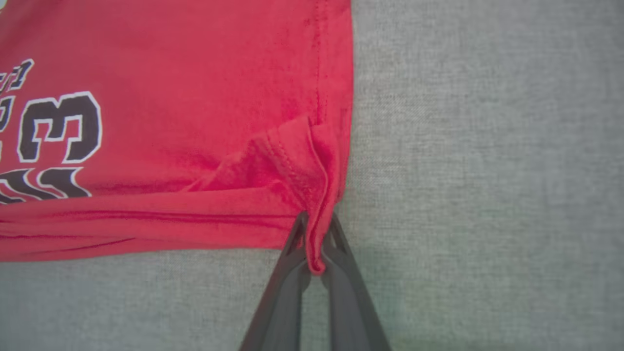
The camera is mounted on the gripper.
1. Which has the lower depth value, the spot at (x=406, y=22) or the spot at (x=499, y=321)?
spot at (x=499, y=321)
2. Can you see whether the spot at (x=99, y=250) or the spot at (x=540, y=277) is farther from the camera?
spot at (x=99, y=250)
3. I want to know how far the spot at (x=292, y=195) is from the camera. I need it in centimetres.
9.6
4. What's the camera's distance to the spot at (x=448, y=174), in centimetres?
9.1
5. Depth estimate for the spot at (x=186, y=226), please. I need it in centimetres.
10.4
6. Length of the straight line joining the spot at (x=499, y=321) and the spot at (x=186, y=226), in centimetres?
12.6
